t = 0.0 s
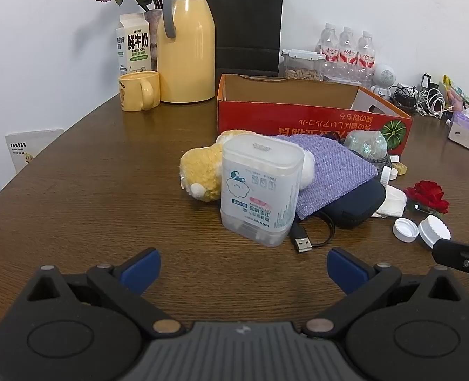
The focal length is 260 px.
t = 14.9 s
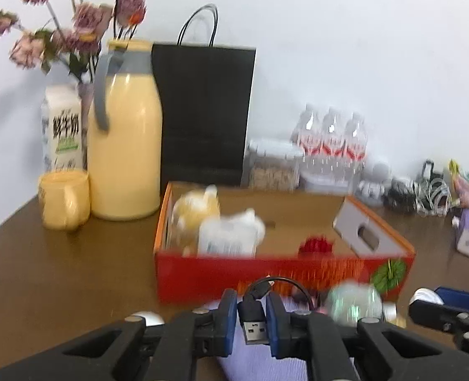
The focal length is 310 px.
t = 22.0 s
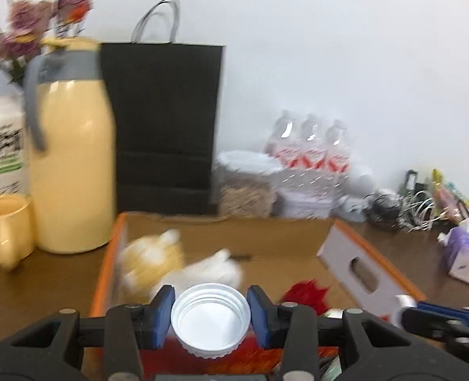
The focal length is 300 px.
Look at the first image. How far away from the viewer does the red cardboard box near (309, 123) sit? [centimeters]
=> 36.8
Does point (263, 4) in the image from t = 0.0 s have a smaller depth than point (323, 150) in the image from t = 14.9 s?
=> Yes
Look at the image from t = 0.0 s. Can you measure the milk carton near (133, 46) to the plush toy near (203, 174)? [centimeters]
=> 53.3
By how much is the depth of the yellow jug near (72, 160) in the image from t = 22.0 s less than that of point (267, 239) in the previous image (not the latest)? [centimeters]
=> 15.1
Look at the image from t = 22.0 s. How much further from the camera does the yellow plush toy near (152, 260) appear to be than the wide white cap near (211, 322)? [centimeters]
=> 12.3
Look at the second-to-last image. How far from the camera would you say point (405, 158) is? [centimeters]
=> 81.5
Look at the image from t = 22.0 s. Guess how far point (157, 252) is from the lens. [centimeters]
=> 25.4
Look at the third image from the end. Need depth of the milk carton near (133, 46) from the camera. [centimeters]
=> 56.7
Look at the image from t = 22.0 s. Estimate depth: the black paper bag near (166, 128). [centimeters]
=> 51.1
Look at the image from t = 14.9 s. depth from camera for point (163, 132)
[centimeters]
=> 64.4
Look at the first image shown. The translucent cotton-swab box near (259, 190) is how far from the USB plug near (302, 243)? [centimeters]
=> 6.5
